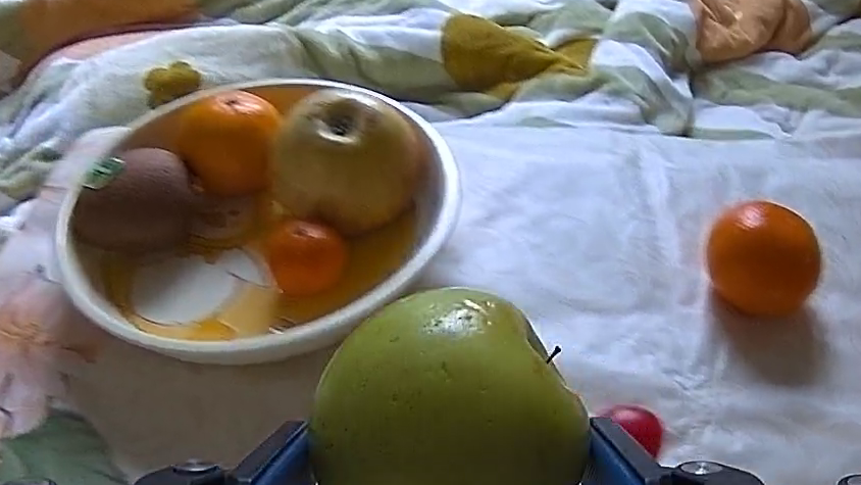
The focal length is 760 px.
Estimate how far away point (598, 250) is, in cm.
36.7
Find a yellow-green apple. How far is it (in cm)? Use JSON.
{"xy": [348, 174], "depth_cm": 33.4}
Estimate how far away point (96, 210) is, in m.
0.328
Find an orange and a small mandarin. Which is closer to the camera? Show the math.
Orange: pixel (231, 138), depth ≈ 36.1 cm
Small mandarin: pixel (302, 255), depth ≈ 32.1 cm
Depths: 32.1 < 36.1
Answer: small mandarin
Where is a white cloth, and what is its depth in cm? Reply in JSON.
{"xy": [603, 204], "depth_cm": 39.1}
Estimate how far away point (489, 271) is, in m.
0.357
